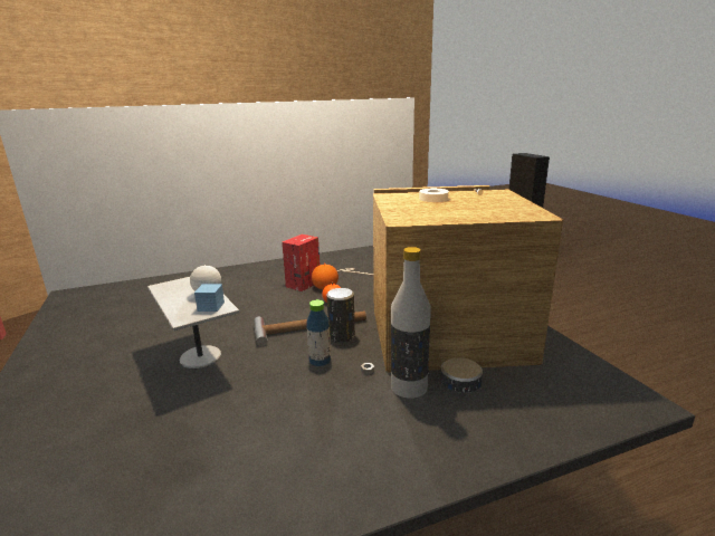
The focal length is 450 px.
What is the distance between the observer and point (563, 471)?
75.3cm

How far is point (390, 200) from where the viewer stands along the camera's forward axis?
1085 mm

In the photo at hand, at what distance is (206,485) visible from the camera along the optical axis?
719 mm

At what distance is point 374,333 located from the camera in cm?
115.7

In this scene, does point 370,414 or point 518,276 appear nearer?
point 370,414

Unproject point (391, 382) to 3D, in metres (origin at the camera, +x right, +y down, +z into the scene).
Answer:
(0.070, 0.235, 0.933)

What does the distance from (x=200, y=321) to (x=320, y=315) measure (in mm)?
246

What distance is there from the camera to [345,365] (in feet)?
3.358

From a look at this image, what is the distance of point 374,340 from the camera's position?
112.6cm

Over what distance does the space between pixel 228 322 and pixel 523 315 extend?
752 millimetres

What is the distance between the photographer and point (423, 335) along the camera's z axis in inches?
34.14

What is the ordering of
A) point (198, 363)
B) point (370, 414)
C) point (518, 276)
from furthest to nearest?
point (198, 363) > point (518, 276) > point (370, 414)

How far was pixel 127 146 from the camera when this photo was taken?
4.591 feet

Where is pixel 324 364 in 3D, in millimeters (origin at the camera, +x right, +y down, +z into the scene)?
(-74, 218, 1026)

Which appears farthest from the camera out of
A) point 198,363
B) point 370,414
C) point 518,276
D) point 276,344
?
point 276,344

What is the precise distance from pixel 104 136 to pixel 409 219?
102.0 centimetres

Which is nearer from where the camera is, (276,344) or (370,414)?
(370,414)

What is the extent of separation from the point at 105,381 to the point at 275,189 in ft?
2.788

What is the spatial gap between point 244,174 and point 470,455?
116.2 centimetres

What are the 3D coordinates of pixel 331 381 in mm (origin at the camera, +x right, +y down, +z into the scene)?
(-56, 242, 969)

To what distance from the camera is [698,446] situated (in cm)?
178.9

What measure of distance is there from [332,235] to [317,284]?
1.303ft
